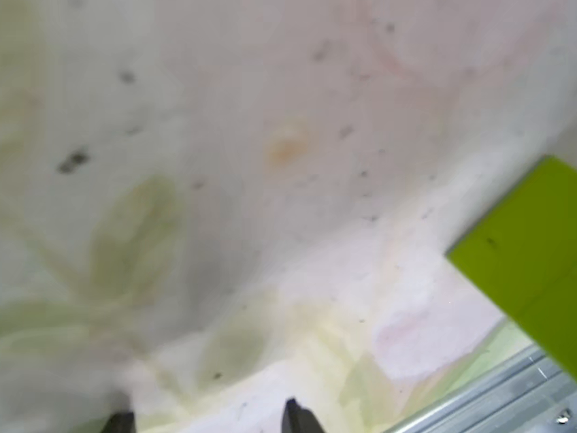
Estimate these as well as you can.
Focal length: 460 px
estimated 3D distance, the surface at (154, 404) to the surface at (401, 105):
3 inches.
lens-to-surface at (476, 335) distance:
6 inches.
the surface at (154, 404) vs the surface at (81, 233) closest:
The surface at (81, 233).
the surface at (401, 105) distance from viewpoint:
3 inches.
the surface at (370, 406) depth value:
6 inches.
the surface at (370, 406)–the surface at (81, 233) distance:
5 inches.
